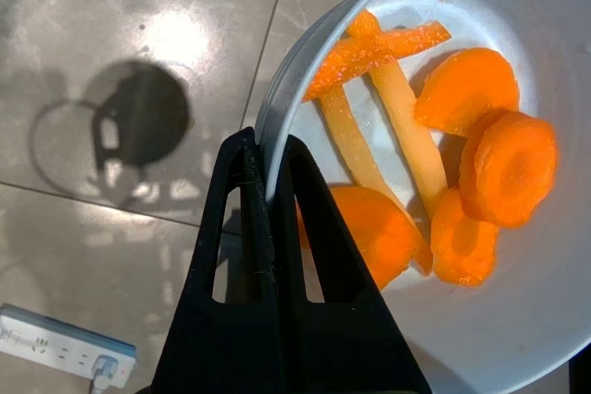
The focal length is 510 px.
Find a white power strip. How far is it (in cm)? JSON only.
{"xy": [45, 341], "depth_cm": 72.7}
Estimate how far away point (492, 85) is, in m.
0.14
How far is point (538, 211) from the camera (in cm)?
15.0
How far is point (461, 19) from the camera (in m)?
0.13
